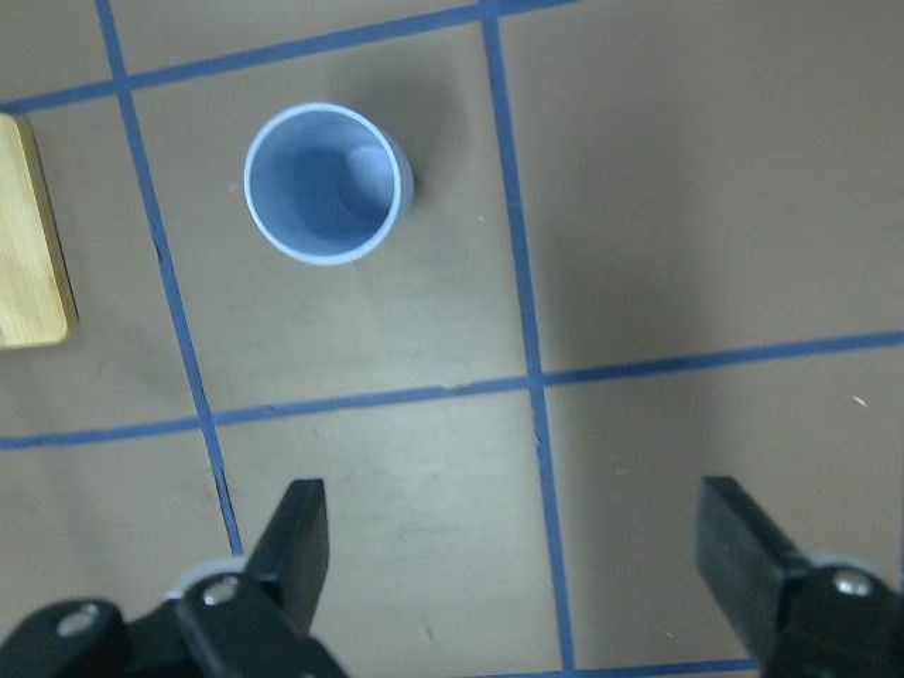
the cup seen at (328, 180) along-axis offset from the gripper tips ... 275 mm
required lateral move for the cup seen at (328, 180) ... Left
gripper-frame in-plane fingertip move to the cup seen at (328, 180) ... 102 mm to the left, 82 mm up
